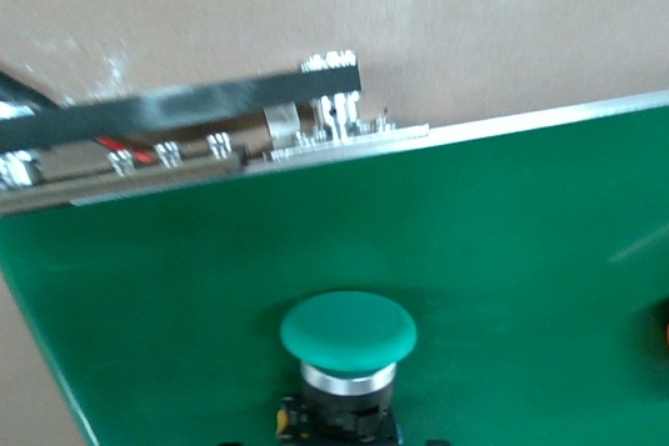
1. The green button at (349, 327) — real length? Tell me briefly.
The longest visible dimension of the green button at (349, 327) is 0.041 m.
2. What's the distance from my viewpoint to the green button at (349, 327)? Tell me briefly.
The estimated depth of the green button at (349, 327) from the camera is 0.147 m.
